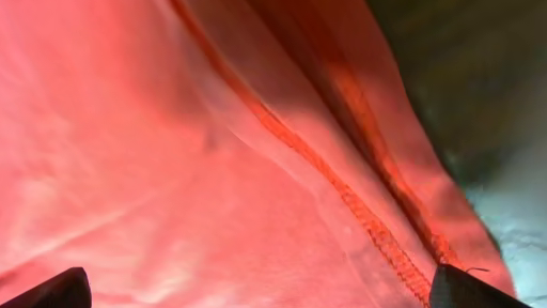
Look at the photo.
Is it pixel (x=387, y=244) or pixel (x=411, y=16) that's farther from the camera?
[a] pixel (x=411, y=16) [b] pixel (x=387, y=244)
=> [b]
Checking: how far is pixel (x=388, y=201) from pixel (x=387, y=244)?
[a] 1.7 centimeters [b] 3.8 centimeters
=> [a]
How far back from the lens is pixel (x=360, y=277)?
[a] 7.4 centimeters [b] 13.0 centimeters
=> [b]
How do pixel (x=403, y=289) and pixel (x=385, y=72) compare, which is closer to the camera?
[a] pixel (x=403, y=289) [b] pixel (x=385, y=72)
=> [b]
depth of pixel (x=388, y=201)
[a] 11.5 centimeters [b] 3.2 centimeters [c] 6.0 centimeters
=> [a]
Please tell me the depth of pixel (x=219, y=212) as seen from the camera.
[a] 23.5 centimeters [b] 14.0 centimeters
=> [b]
